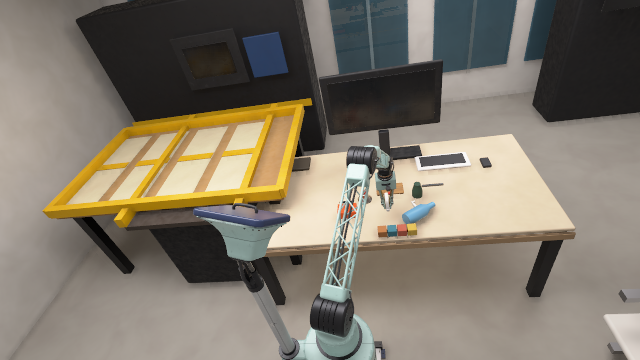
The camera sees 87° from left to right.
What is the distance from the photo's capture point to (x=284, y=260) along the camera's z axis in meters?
3.06

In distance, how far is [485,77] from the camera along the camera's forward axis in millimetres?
4417

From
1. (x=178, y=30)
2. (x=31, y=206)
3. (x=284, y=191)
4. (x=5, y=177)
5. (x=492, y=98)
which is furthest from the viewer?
(x=492, y=98)

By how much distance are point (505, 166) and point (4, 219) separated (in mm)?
4027

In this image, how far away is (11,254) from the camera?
2880 millimetres

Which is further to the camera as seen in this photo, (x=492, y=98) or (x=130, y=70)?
(x=492, y=98)

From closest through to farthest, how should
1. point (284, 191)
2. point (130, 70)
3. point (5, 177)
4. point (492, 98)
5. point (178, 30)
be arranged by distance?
point (284, 191) < point (5, 177) < point (178, 30) < point (130, 70) < point (492, 98)

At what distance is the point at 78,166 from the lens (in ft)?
11.84

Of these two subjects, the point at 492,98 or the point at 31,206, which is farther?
the point at 492,98

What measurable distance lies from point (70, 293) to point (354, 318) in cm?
316.7

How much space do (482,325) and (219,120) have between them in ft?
9.40

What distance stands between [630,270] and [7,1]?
18.241 ft

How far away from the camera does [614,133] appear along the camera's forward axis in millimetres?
3572

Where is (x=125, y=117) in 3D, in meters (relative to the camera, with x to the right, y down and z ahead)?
(-2.512, -0.807, 4.365)

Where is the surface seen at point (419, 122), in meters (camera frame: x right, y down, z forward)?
(0.743, -0.429, 2.523)

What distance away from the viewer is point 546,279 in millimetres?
2266

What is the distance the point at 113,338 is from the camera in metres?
2.76

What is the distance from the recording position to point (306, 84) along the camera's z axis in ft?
12.30

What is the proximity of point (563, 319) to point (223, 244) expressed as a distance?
8.016ft

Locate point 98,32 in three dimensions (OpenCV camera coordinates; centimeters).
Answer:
(-232.0, -154.5, 354.0)

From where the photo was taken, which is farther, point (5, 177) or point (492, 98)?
point (492, 98)

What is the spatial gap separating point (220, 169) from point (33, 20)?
8.151 feet

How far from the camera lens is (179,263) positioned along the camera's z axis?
2.83 meters
